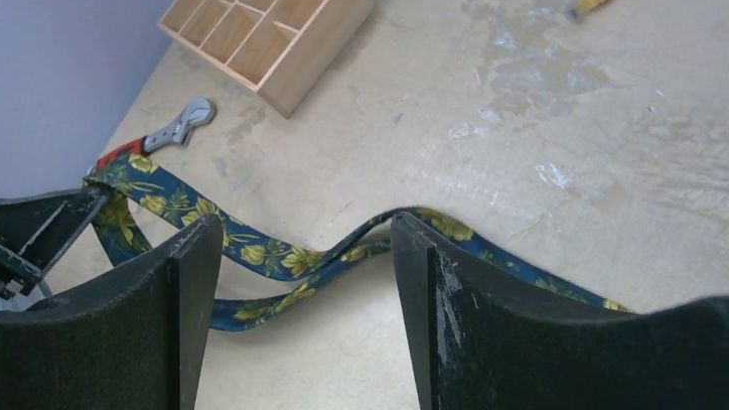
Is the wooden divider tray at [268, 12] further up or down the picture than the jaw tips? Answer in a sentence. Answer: In the picture, the wooden divider tray at [268, 12] appears further up.
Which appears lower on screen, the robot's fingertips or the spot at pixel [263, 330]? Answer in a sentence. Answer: The spot at pixel [263, 330] is lower in the 2D image.
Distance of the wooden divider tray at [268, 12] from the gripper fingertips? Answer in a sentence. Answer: It measures 15.5 inches.
